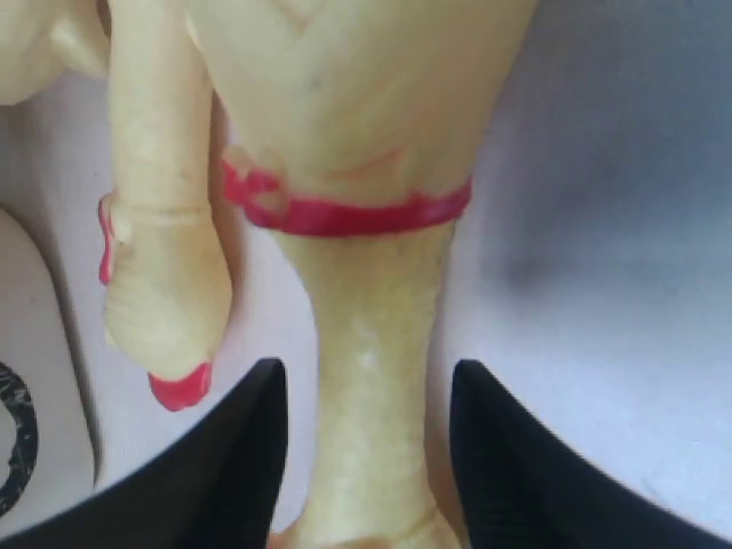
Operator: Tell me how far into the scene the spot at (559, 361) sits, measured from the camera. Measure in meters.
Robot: Approximately 0.142 m
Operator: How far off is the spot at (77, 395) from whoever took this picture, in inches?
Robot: Approximately 9.5 in
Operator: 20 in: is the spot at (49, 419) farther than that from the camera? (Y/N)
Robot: N
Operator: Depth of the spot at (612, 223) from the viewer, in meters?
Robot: Approximately 0.129 m
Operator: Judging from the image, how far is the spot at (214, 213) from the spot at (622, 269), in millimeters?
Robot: Approximately 122 mm
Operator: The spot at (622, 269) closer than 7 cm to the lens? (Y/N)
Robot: N
